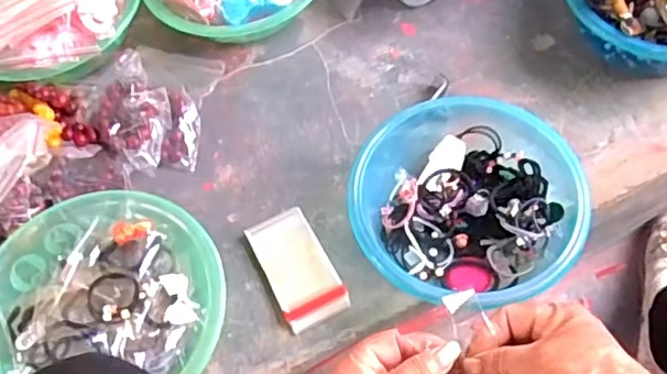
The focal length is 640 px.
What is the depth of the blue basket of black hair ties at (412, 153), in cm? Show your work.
Edges: (346, 201), (591, 201)
Actual size ≈ 25.2 cm
Apparent size = 591 - 346 = 245 px
Depth = focal length · actual size / apparent size = 640 · 25.2 / 245 = 65.8 cm
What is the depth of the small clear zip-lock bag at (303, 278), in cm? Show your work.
Edges: (272, 217), (323, 320)
Actual size ≈ 12.0 cm
Apparent size = √((323 - 272)² + (320 - 217)²) = 115 px
Depth = focal length · actual size / apparent size = 640 · 12.0 / 115 = 66.8 cm
